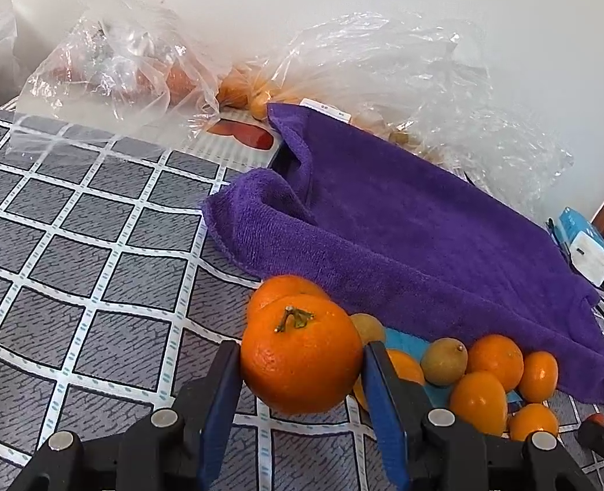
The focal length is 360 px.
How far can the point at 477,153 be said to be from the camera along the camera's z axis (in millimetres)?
413

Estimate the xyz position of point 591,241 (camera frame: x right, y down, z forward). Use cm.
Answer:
(44.0, -1.1, 41.0)

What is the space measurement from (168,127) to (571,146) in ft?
2.051

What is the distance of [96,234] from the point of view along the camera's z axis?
0.558 feet

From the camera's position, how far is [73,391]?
10.8 centimetres

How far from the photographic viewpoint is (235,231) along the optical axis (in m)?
0.190

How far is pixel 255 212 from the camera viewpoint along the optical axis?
0.178 m

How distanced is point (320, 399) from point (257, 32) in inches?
17.36

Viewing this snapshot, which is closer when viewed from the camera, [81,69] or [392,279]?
[392,279]

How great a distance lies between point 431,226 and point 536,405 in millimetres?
188

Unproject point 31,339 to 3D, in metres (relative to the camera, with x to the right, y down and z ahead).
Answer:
(-0.115, 0.038, 0.115)

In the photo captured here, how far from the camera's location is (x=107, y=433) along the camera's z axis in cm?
10.2

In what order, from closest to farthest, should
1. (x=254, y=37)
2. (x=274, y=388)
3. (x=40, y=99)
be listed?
(x=274, y=388) → (x=40, y=99) → (x=254, y=37)

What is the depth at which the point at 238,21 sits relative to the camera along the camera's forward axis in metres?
0.387

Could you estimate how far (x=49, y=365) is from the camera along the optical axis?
0.111 m

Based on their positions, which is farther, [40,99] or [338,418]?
[40,99]

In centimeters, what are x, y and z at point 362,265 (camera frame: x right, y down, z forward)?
(3.1, 1.0, 18.2)

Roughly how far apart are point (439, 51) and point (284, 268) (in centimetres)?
31.8

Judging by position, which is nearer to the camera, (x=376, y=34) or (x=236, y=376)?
(x=236, y=376)

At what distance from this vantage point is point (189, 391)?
8.4 cm

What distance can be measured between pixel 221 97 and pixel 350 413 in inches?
13.30

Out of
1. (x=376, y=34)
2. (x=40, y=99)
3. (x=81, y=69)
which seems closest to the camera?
(x=40, y=99)

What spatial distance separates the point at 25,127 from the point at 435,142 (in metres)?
0.415
